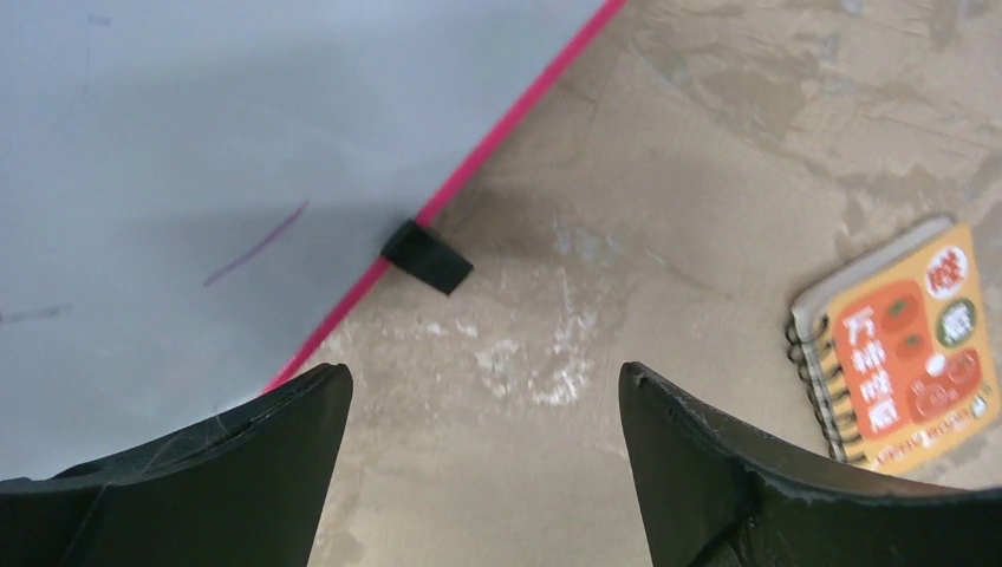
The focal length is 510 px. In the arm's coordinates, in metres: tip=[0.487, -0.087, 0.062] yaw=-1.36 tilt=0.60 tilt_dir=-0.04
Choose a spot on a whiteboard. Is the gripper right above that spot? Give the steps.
Whiteboard: at (300, 105)
Spot straight below the gripper: (467, 326)
Gap right in the picture ≈ -0.052 m
Gap up in the picture ≈ 0.077 m
Picture right, in the arm's axes = (cos(yaw), sin(yaw)) = (cos(-1.36), sin(-1.36)) = (0.209, -0.978)
Picture up, in the arm's axes = (-sin(yaw), cos(yaw)) = (0.978, 0.209)
Move = gap right × picture right + gap up × picture up = -0.052 × (0.209, -0.978) + 0.077 × (0.978, 0.209) = (0.064, 0.067) m
Goal = tip + move = (0.487, -0.087) + (0.064, 0.067) = (0.551, -0.020) m
Distance to move = √(0.064² + 0.067²) = 0.093 m
Lined up (within 0.02 m)? 0.093 ≥ 0.02, so no
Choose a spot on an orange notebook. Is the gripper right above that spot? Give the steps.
Orange notebook: at (889, 353)
Spot straight below the gripper: (467, 326)
Gap right in the picture ≈ 0.176 m
Gap up in the picture ≈ -0.018 m
Picture right, in the arm's axes = (cos(yaw), sin(yaw)) = (cos(-1.36), sin(-1.36)) = (0.209, -0.978)
Picture up, in the arm's axes = (-sin(yaw), cos(yaw)) = (0.978, 0.209)
Move = gap right × picture right + gap up × picture up = 0.176 × (0.209, -0.978) + (-0.018) × (0.978, 0.209) = (0.019, -0.176) m
Goal = tip + move = (0.487, -0.087) + (0.019, -0.176) = (0.506, -0.263) m
Distance to move = √(0.019² + (-0.176)²) = 0.177 m
Lined up (within 0.02 m)? 0.177 ≥ 0.02, so no
